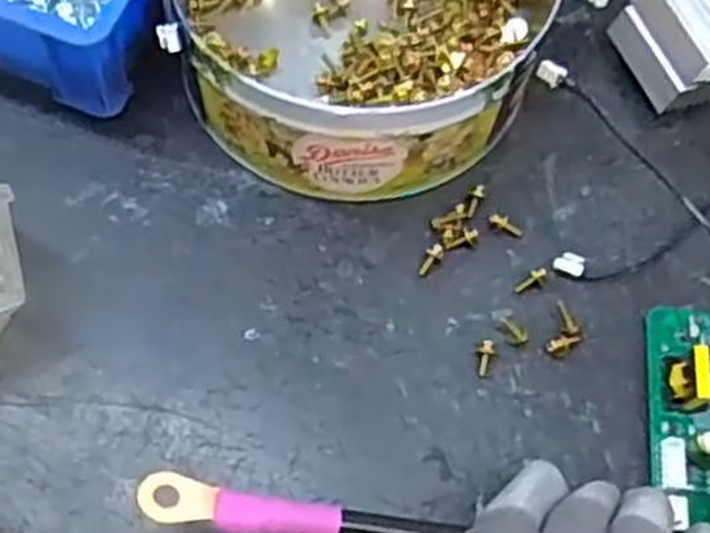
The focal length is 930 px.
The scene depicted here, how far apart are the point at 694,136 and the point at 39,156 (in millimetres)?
275

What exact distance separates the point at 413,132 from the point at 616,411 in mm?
129

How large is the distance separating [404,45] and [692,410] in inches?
7.34

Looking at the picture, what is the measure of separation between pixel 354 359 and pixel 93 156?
0.14 m

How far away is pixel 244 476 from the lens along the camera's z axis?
1.097 feet

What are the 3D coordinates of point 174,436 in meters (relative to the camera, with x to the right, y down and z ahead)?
(-0.067, 0.063, 0.337)

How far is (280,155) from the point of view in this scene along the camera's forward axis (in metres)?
0.36

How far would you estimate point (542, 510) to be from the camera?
29.5 cm

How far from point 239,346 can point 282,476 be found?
52mm

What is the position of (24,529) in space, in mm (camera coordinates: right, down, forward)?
(-117, 93, 315)

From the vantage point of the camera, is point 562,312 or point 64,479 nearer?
point 64,479

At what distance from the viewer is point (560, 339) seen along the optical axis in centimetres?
35.7

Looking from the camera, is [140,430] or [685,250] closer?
[140,430]

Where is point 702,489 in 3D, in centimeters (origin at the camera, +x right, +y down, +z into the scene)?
(12.4, 8.1, 33.9)

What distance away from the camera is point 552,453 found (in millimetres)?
346

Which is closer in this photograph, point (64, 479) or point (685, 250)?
point (64, 479)

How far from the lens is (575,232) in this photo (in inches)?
15.04

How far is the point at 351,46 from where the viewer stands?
399 millimetres

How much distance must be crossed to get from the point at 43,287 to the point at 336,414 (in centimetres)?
12.5

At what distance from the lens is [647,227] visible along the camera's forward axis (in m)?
0.39

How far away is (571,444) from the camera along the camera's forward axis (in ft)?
1.14
